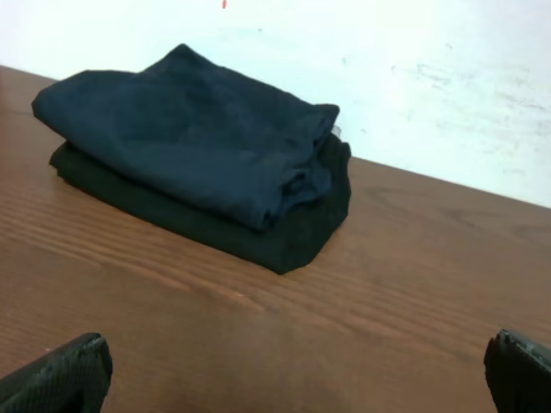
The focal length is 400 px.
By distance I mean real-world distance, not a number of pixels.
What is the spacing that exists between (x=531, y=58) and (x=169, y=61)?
470mm

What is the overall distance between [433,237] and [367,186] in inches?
4.61

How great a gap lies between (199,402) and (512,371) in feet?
0.707

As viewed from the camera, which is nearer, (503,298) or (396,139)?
(503,298)

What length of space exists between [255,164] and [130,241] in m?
0.132

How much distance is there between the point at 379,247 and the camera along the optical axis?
0.425m

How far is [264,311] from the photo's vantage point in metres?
0.324

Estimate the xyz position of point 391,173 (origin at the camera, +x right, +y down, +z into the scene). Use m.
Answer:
(0.173, -0.050, 0.589)

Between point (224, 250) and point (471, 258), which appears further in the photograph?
point (471, 258)

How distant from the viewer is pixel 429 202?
53.2 centimetres

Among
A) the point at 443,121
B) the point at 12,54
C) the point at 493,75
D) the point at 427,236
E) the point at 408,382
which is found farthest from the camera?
the point at 12,54

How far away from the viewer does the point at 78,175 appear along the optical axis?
1.299ft

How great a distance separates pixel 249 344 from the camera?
0.294 m

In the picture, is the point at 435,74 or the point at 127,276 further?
the point at 435,74

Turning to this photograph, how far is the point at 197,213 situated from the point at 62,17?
0.430 meters

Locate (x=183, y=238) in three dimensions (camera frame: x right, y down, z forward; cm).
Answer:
(-8.6, 3.0, 38.0)

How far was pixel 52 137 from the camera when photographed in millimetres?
494

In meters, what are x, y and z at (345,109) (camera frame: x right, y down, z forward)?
(0.103, -0.142, 0.582)

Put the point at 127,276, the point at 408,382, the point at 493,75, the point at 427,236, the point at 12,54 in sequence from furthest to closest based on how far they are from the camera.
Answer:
the point at 12,54
the point at 493,75
the point at 427,236
the point at 127,276
the point at 408,382

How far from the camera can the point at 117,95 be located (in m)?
0.399

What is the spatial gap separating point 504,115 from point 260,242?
41.3 centimetres

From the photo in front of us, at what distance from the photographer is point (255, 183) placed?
0.351 m

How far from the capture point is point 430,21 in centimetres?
50.4
